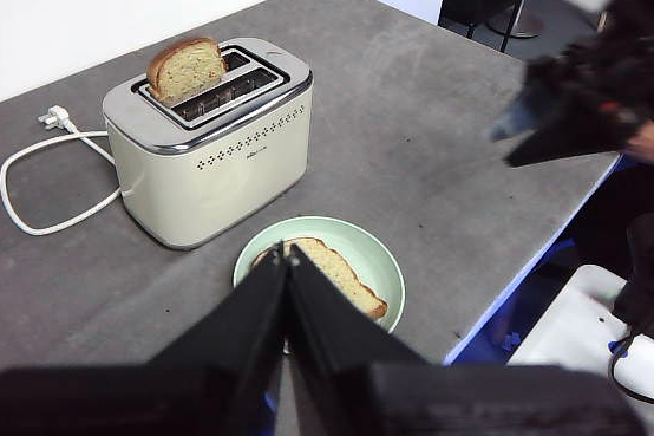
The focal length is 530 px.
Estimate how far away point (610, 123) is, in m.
0.390
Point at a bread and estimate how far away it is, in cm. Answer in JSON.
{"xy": [190, 66], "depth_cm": 63.8}
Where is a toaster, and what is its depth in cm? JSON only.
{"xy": [203, 161], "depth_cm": 58.3}
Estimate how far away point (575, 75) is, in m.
0.412
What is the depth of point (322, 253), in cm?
61.8
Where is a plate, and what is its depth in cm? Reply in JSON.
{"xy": [377, 269], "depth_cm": 65.2}
